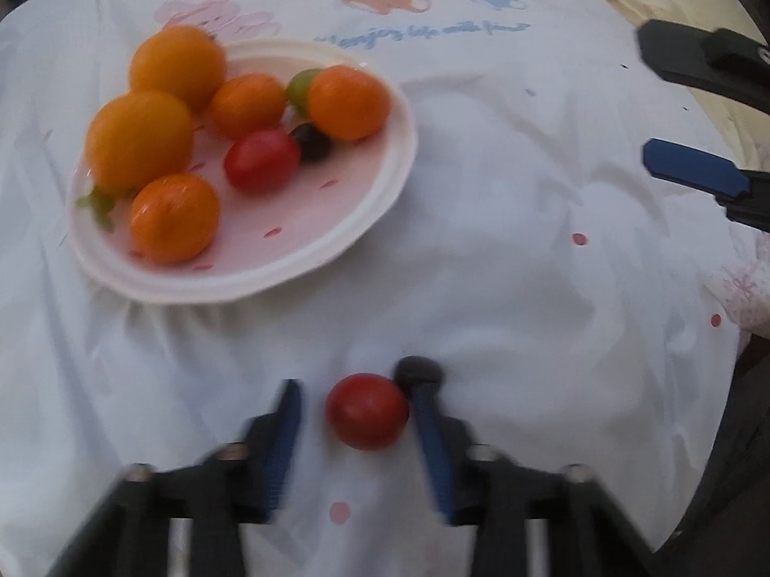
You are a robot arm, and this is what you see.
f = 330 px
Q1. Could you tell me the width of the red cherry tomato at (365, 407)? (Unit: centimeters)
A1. 3.1 centimeters.

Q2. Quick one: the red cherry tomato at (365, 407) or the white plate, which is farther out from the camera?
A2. The white plate.

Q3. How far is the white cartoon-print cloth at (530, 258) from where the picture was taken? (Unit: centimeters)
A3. 15.6 centimeters.

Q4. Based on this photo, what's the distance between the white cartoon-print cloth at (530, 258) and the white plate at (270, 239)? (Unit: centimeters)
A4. 13.4 centimeters.

